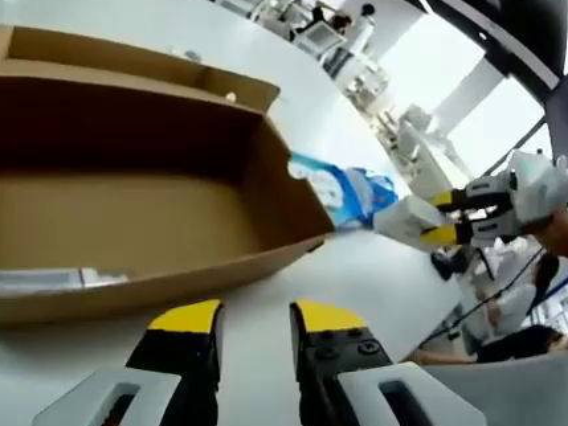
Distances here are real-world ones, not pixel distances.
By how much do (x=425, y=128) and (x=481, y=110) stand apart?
4.312ft

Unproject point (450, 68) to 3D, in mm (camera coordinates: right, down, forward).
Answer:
(3129, -2496, 3946)

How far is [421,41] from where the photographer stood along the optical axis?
426.2cm

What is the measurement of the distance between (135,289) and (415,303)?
1.537 ft

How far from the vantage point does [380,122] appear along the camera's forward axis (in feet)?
13.349

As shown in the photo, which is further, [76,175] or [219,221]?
[219,221]

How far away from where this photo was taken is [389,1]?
454.9cm

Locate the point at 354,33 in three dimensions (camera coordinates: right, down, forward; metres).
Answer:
(0.953, -2.243, 2.970)

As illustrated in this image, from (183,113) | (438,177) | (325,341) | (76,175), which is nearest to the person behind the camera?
(325,341)

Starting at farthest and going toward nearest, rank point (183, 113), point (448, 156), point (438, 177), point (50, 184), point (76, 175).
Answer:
point (448, 156)
point (438, 177)
point (183, 113)
point (76, 175)
point (50, 184)

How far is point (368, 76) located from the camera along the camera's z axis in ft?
13.630

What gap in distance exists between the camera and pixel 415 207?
297 millimetres

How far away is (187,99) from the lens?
0.230 meters

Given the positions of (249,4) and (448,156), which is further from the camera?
(448,156)

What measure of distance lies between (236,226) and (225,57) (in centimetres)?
44.3

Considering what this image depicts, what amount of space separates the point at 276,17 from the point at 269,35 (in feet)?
10.536

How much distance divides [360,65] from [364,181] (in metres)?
3.902

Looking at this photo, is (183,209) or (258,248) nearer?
(183,209)

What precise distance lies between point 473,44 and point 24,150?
5858mm

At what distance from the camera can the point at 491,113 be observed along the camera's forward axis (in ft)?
11.653

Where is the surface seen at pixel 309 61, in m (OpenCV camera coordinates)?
(0.115, -0.621, 1.036)

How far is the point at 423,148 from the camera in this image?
7.358ft

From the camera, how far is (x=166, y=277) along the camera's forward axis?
0.141m
